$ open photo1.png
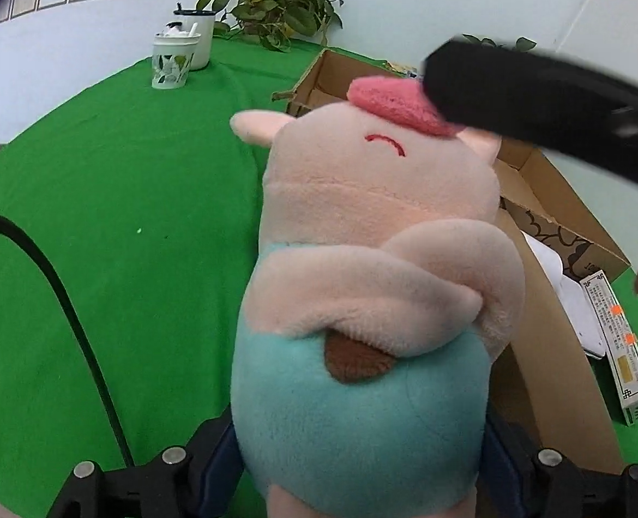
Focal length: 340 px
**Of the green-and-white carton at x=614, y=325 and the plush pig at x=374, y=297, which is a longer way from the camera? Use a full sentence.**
Comparing the plush pig at x=374, y=297 and the green-and-white carton at x=614, y=325, the more distant object is the green-and-white carton.

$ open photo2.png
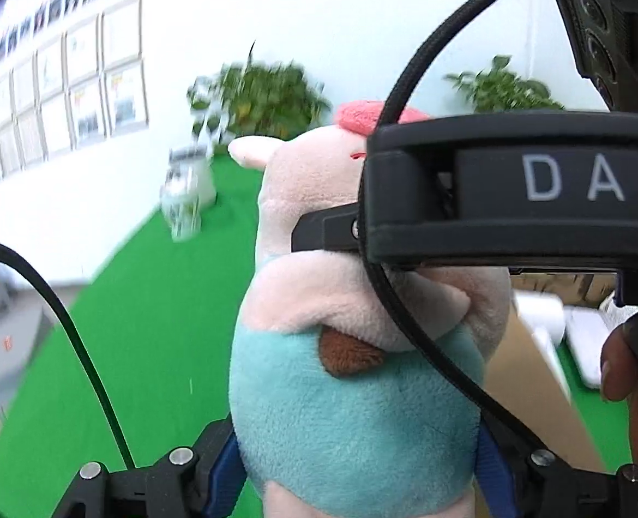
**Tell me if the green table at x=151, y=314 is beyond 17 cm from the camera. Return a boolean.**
true

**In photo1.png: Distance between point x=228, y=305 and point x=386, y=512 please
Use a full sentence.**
The distance separating point x=228, y=305 and point x=386, y=512 is roughly 13.4 cm.

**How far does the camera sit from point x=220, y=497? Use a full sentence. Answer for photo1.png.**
The camera sees point x=220, y=497 at a depth of 6.6 cm.

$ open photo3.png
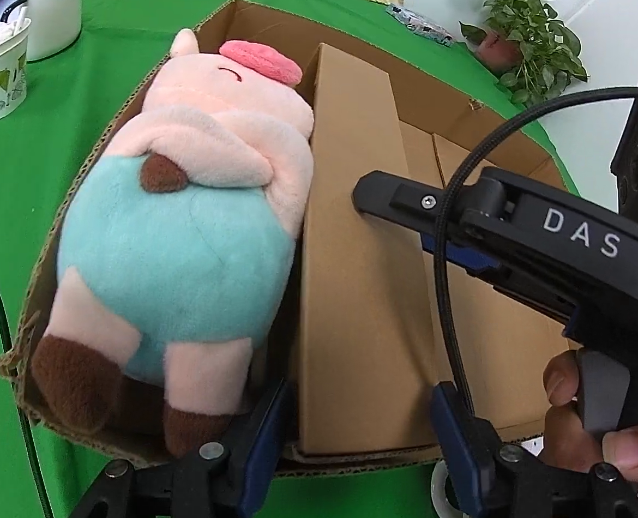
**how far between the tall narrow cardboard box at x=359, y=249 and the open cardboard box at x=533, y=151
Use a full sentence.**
The tall narrow cardboard box at x=359, y=249 and the open cardboard box at x=533, y=151 are 40.7 cm apart.

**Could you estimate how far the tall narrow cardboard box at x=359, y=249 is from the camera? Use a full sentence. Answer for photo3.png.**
The estimated depth of the tall narrow cardboard box at x=359, y=249 from the camera is 13.7 cm.

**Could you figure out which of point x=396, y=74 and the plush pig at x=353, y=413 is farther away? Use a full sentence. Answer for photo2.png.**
When point x=396, y=74 and the plush pig at x=353, y=413 are compared by camera distance, the farther is point x=396, y=74.

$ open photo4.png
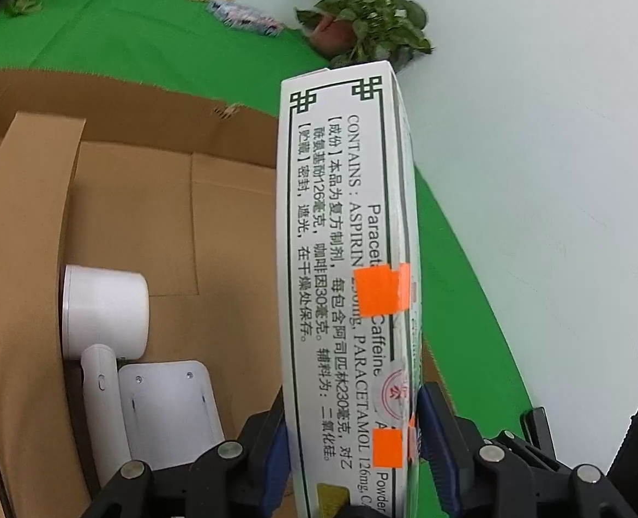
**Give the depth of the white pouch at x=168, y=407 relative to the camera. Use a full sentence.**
The distance between the camera and the white pouch at x=168, y=407 comes out to 19.5 cm.

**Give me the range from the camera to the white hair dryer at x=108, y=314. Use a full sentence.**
Relative to the camera, the white hair dryer at x=108, y=314 sits at a depth of 18.2 cm.

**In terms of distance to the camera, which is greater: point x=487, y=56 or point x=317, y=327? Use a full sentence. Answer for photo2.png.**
Comparing point x=317, y=327 and point x=487, y=56, the more distant object is point x=487, y=56.

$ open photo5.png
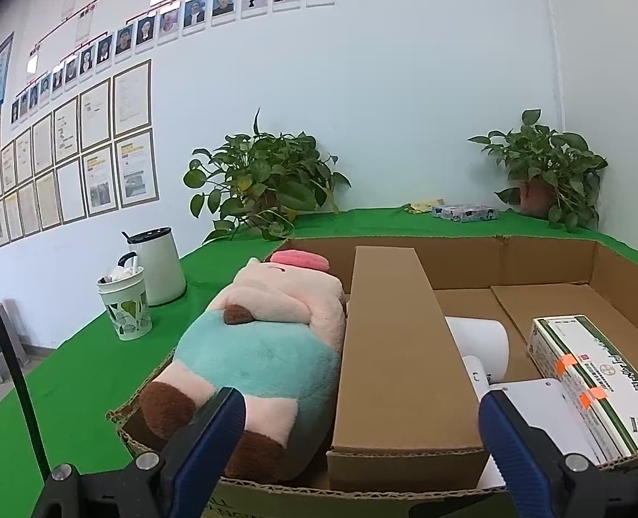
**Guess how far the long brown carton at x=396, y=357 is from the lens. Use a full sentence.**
The scene depth at the long brown carton at x=396, y=357 is 15.2 cm.

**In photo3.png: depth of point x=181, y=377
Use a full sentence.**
Point x=181, y=377 has a depth from the camera of 9.3 cm.

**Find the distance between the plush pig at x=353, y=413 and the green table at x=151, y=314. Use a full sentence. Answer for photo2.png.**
The segment joining the plush pig at x=353, y=413 and the green table at x=151, y=314 has a length of 34.1 cm.

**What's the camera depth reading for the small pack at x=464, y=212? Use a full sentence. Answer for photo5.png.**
The camera sees the small pack at x=464, y=212 at a depth of 91.6 cm.

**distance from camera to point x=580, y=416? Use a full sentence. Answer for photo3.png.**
The distance between the lens and point x=580, y=416 is 8.2 cm.

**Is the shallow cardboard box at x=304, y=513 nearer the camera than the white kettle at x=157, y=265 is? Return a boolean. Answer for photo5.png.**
true

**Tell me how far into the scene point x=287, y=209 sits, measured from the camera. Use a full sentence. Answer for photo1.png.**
Point x=287, y=209 appears at a camera distance of 8.4 cm.

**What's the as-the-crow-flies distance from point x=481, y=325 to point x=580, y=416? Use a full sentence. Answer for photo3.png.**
Measured in 3D, the distance from point x=481, y=325 to point x=580, y=416 is 18.9 cm.

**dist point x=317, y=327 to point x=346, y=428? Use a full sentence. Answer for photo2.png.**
The vector from point x=317, y=327 to point x=346, y=428 has a length of 2.6 cm.

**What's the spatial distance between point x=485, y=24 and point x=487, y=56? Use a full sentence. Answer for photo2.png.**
Point x=487, y=56 lies at a distance from point x=485, y=24 of about 14.8 cm.

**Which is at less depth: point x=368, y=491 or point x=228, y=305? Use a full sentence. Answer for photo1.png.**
Comparing how far point x=368, y=491 and point x=228, y=305 are from the camera, the nearer is point x=368, y=491.

